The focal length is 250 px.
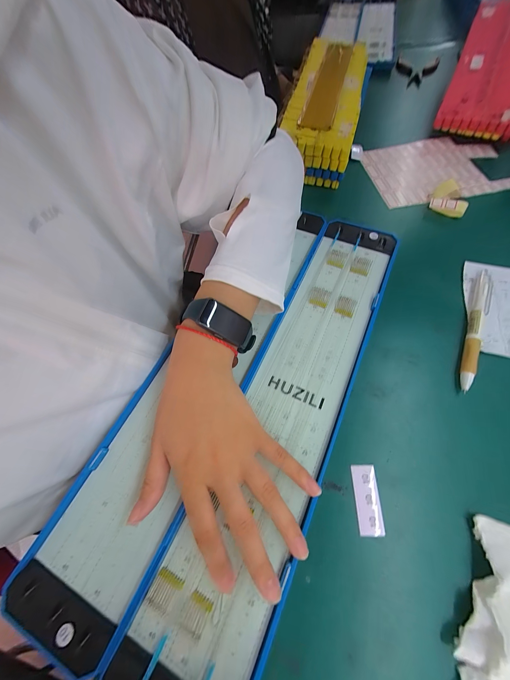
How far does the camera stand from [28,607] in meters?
0.168

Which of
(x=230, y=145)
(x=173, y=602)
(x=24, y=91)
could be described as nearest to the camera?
(x=24, y=91)

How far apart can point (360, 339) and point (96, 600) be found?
0.292 m

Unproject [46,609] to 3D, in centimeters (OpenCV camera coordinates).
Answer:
(-14.2, 18.3, 16.8)

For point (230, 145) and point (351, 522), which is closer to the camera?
point (351, 522)

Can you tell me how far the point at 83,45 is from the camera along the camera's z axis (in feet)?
0.449

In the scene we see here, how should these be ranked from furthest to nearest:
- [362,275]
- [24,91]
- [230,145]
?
1. [362,275]
2. [230,145]
3. [24,91]

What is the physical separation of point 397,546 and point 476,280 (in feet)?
0.890

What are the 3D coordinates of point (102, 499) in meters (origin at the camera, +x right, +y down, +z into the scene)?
(-0.123, 0.128, 0.199)

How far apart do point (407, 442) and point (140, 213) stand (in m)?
0.296

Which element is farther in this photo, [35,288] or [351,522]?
[351,522]

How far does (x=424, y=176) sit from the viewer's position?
1.144 feet

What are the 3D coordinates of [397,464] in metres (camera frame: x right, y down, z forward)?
(0.116, 0.102, 0.201)

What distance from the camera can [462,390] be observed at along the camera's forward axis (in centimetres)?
22.0

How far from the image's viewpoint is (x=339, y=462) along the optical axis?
20.4 centimetres

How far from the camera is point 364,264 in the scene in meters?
0.281

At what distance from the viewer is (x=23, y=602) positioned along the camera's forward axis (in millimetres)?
169

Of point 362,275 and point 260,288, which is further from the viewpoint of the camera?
point 362,275

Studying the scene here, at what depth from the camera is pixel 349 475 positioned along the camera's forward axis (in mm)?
200

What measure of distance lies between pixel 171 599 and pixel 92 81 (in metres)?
0.331

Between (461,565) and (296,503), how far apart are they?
11.8cm

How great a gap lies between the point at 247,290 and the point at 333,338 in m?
0.100

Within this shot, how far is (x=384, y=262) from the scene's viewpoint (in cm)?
28.3
